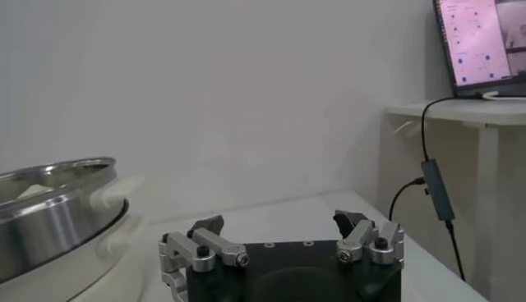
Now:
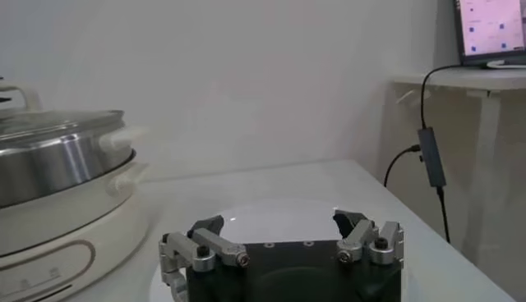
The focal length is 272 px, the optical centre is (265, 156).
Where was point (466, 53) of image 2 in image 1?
[457, 84]
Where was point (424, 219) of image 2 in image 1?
[429, 249]
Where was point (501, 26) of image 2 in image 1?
[487, 57]
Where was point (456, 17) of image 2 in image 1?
[445, 50]
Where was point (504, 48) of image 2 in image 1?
[492, 77]
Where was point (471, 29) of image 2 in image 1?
[460, 61]
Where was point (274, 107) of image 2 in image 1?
[270, 142]
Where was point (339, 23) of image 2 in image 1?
[332, 58]
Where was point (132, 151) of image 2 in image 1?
[124, 202]
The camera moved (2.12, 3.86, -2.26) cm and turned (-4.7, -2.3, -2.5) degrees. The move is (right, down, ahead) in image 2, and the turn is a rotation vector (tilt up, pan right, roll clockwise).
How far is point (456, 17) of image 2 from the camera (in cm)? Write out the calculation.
In image 1: (445, 50)
Lens distortion: small
Without the rotation = (445, 50) rotated by (4.7, 2.3, 2.5) degrees = (473, 29)
Disparity in x = 473 - 456 = 17 px
Pixels from centre = 473 - 265 = 208 px
Depth = (focal length × move right - pixels from centre × move ahead) / disparity = (272 × 2.12 - 208 × (-2.26)) / 17 = (576.64 - (-470.08)) / 17 = 1046.72 / 17 = 61.6 cm
